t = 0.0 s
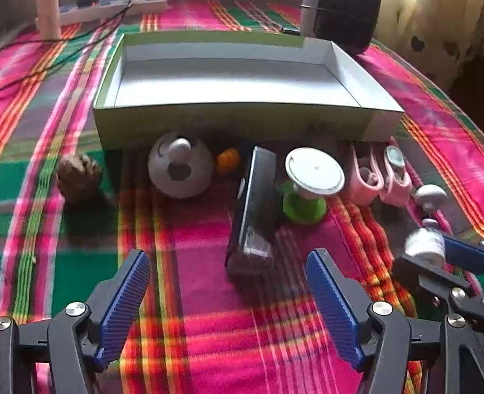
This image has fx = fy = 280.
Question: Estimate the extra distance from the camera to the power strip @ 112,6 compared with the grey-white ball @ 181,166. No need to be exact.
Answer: My estimate is 20 centimeters.

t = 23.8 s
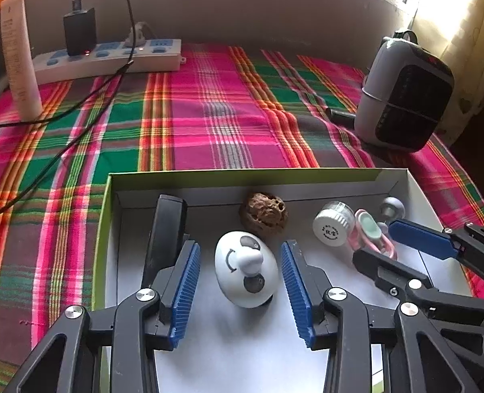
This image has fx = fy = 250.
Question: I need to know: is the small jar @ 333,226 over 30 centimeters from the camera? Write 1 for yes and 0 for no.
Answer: 0

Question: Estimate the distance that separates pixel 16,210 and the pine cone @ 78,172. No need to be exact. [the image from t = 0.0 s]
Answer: 6 centimeters or so.

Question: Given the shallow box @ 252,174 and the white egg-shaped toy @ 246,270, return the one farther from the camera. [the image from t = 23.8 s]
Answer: The shallow box is the more distant one.

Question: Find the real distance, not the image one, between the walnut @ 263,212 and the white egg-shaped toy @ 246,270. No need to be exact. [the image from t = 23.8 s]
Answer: Close to 4 centimeters.

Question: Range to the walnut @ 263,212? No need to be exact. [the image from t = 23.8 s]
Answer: Its depth is about 15 centimeters.

